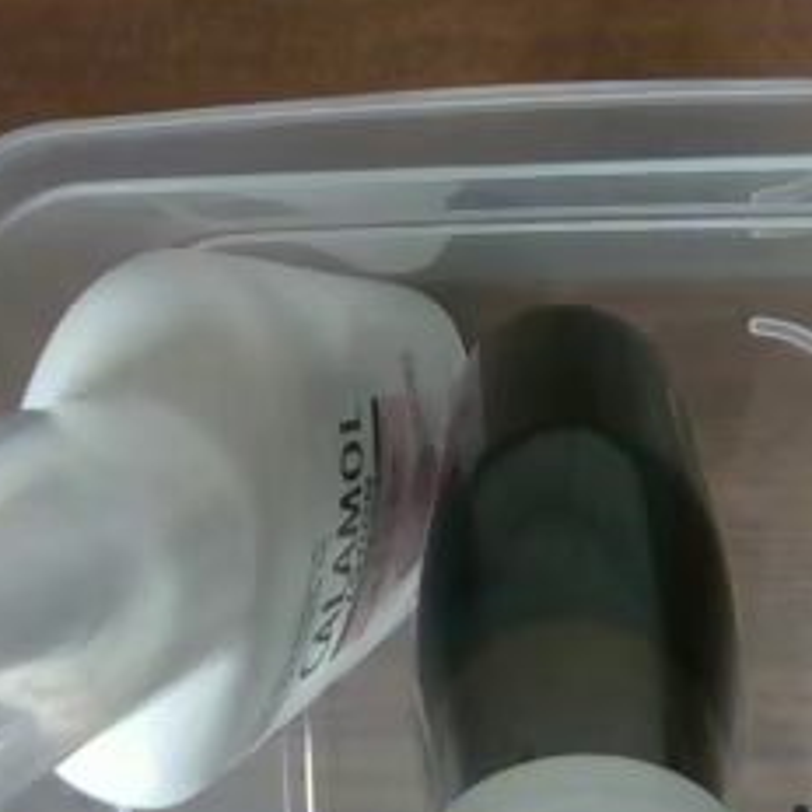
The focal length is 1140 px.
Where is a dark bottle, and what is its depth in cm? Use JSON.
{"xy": [579, 621], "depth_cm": 9.5}
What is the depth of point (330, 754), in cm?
22.7
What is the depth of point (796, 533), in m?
0.209
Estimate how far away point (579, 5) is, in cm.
20.3
